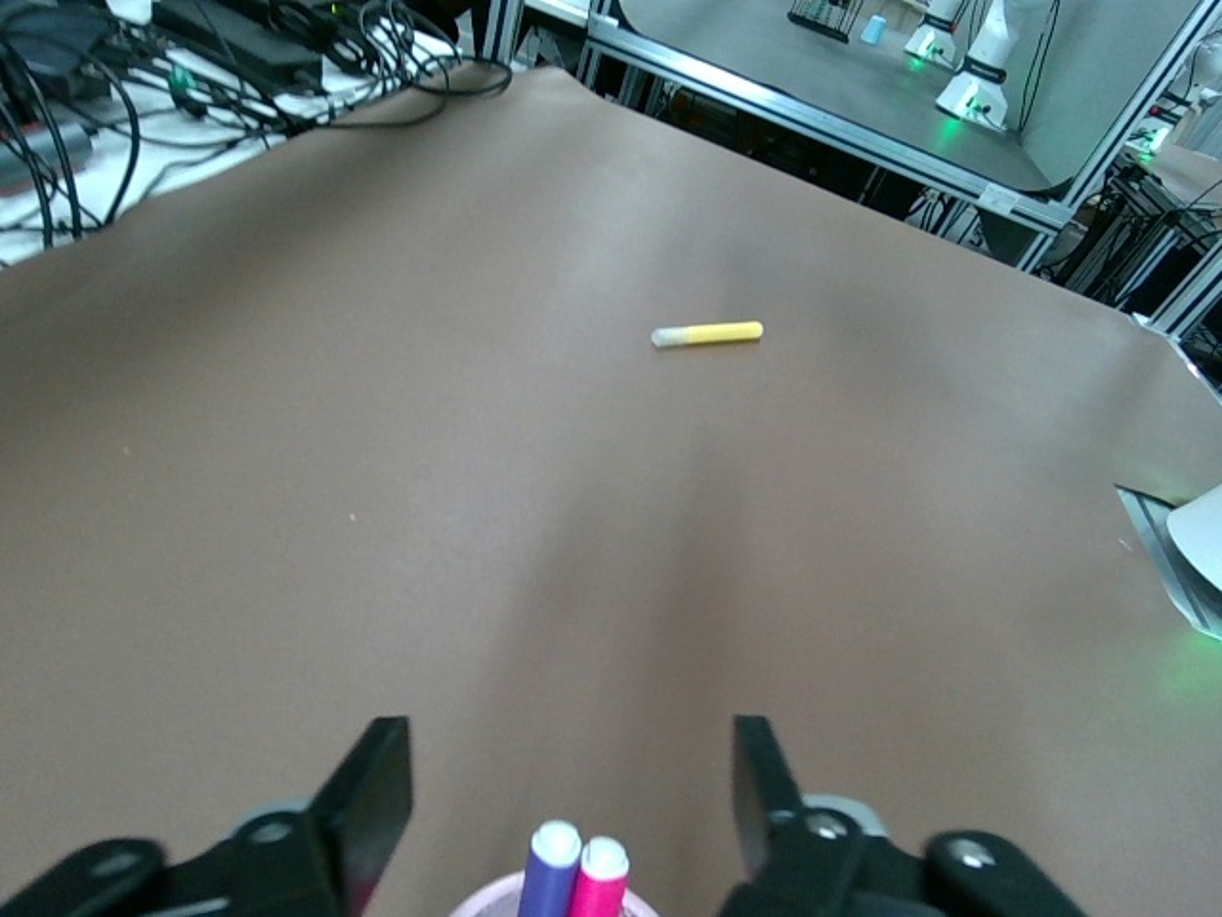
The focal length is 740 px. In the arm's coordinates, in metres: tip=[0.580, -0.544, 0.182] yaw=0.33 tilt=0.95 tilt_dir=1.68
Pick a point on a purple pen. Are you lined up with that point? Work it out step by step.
Purple pen: pixel (554, 858)
Going straight down, the gripper lands at: (498, 890)
Offset right in the image ≈ 0.013 m
Offset up in the image ≈ 0.003 m
Image right, in the arm's axes = (cos(yaw), sin(yaw)) = (cos(0.33), sin(0.33)) = (0.946, 0.324)
Image up, in the arm's axes = (-sin(yaw), cos(yaw)) = (-0.324, 0.946)
Move = offset right · image right + offset up · image up = 0.013 · (0.946, 0.324) + 0.003 · (-0.324, 0.946) = (0.011, 0.007) m
Target = tip + move = (0.580, -0.544) + (0.011, 0.007) = (0.591, -0.537) m
Length of the move = √(0.011² + 0.007²) = 0.013 m
Lined up (within 0.02 m)? 0.013 < 0.02, so yes
